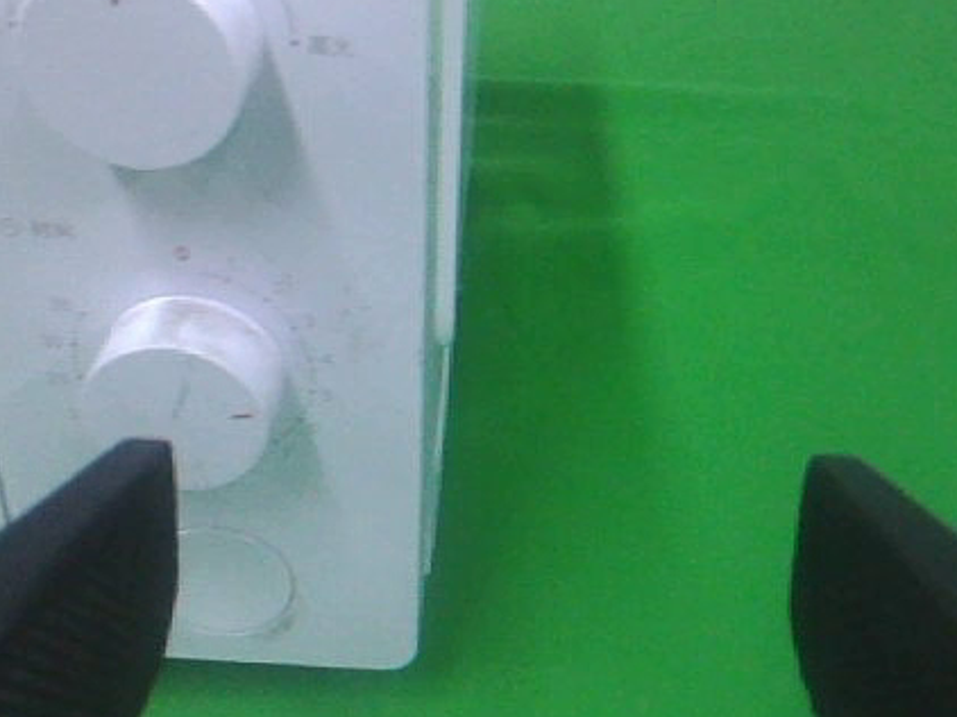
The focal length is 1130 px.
Which way is the round button at column 234, row 591, left or right of the gripper jaws?
Answer: Left, I think.
whats the distance to the white knob at column 139, row 32 from the gripper fingers
Answer: About 10.6 cm straight-line.
Using the camera on the wrist, should the hand be nudged up or down to point right at the round button at column 234, row 591?
Answer: Move the hand down.
